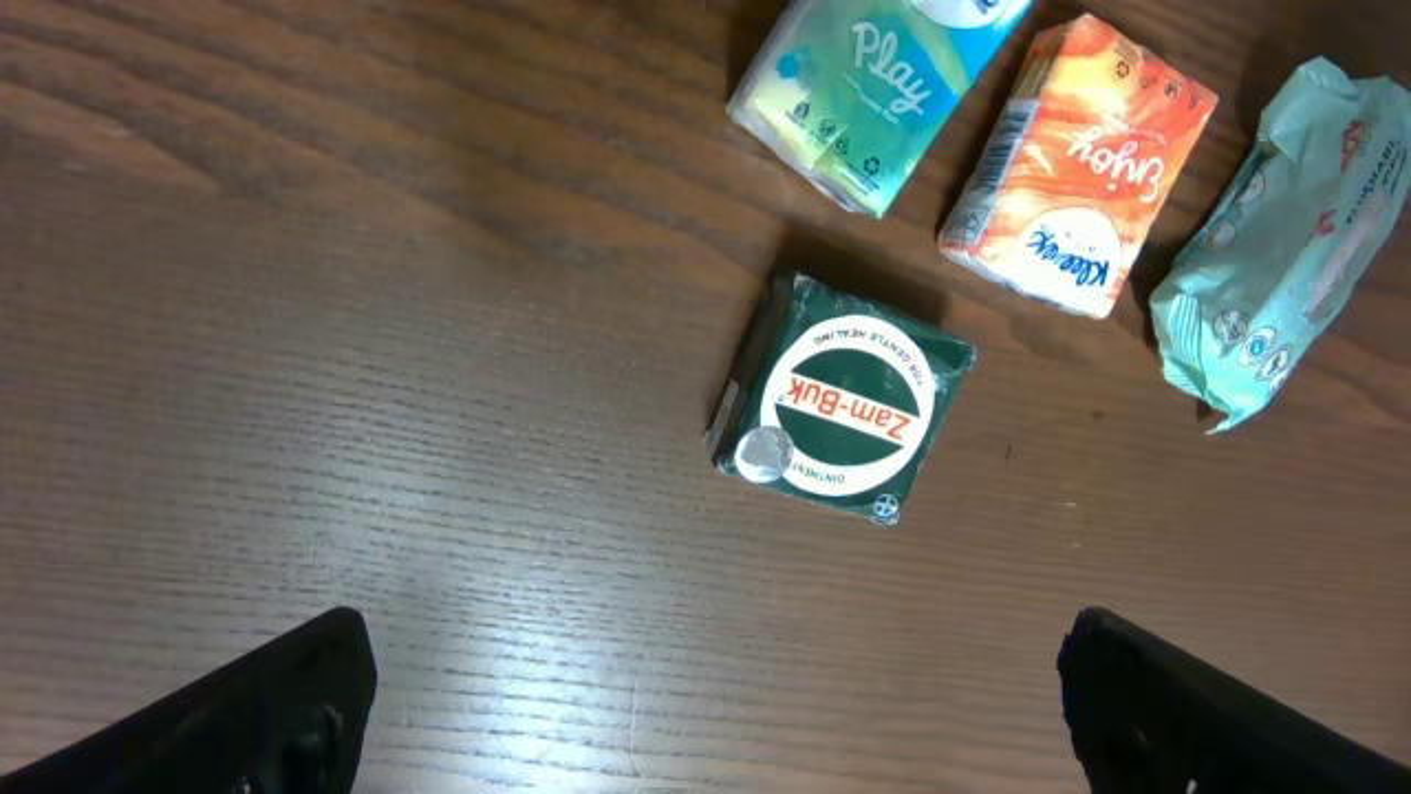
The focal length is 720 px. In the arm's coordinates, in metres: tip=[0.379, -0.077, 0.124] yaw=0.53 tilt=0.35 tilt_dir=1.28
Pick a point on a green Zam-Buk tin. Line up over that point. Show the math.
Green Zam-Buk tin: pixel (849, 373)
Where the gripper would land: (598, 415)
Offset right in the image ≈ 0.069 m
Offset up in the image ≈ 0.015 m
Image right, in the arm's axes = (cos(yaw), sin(yaw)) = (cos(0.53), sin(0.53)) = (0.863, 0.506)
Image up, in the arm's axes = (-sin(yaw), cos(yaw)) = (-0.506, 0.863)
Move = offset right × image right + offset up × image up = 0.069 × (0.863, 0.506) + 0.015 × (-0.506, 0.863) = (0.052, 0.048) m
Target = tip + move = (0.379, -0.077) + (0.052, 0.048) = (0.431, -0.029) m
Length of the move = √(0.052² + 0.048²) = 0.071 m
Lined up to begin with (within 0.02 m)? 0.071 ≥ 0.02, so no
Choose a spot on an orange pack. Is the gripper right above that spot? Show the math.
Orange pack: pixel (1105, 117)
Where the gripper would land: (598, 415)
Offset right in the image ≈ 0.142 m
Offset up in the image ≈ 0.087 m
Image right, in the arm's axes = (cos(yaw), sin(yaw)) = (cos(0.53), sin(0.53)) = (0.863, 0.506)
Image up, in the arm's axes = (-sin(yaw), cos(yaw)) = (-0.506, 0.863)
Move = offset right × image right + offset up × image up = 0.142 × (0.863, 0.506) + 0.087 × (-0.506, 0.863) = (0.079, 0.147) m
Target = tip + move = (0.379, -0.077) + (0.079, 0.147) = (0.458, 0.070) m
Length of the move = √(0.079² + 0.147²) = 0.167 m
Lined up (within 0.02 m)? 0.167 ≥ 0.02, so no
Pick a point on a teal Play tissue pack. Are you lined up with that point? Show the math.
Teal Play tissue pack: pixel (869, 65)
Where the gripper would land: (598, 415)
Offset right in the image ≈ 0.067 m
Offset up in the image ≈ 0.096 m
Image right, in the arm's axes = (cos(yaw), sin(yaw)) = (cos(0.53), sin(0.53)) = (0.863, 0.506)
Image up, in the arm's axes = (-sin(yaw), cos(yaw)) = (-0.506, 0.863)
Move = offset right × image right + offset up × image up = 0.067 × (0.863, 0.506) + 0.096 × (-0.506, 0.863) = (0.009, 0.117) m
Target = tip + move = (0.379, -0.077) + (0.009, 0.117) = (0.388, 0.040) m
Length of the move = √(0.009² + 0.117²) = 0.117 m
Lined up (within 0.02 m)? 0.117 ≥ 0.02, so no
